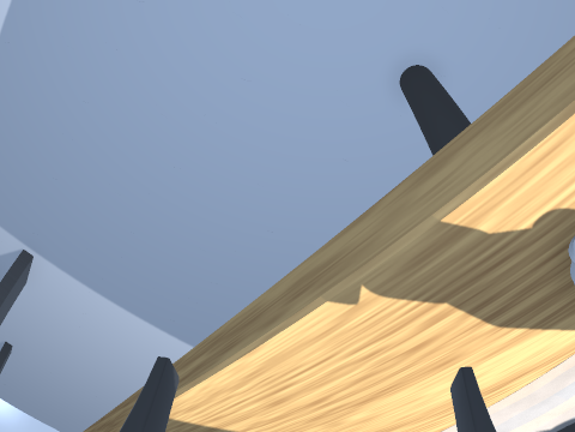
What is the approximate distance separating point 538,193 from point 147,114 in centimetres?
107.2

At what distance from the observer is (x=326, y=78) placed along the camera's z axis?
922mm

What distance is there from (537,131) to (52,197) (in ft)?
4.848

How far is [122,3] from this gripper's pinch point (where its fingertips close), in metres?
1.024

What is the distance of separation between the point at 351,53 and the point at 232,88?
0.312 metres

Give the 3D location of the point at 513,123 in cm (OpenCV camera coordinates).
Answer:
(6.5, -2.7, 9.7)

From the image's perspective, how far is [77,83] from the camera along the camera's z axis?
97.3 cm

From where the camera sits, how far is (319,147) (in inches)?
41.00

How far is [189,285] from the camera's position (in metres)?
1.439

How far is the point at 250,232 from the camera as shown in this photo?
4.096 ft

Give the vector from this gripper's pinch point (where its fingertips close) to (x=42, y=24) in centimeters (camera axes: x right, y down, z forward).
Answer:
(-71.0, -58.1, 75.5)

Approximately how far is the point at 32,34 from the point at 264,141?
0.769m

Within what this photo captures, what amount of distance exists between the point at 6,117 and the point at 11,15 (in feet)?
1.156

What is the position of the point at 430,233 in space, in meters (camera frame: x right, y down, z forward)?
(0.042, 0.005, 0.109)

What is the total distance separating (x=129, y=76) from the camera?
0.954 meters

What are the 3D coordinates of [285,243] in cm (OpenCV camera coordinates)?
(-0.6, 8.7, 126.4)

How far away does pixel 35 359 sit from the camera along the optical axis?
211.7 cm

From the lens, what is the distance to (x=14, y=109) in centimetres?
103.3

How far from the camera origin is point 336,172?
1085 mm
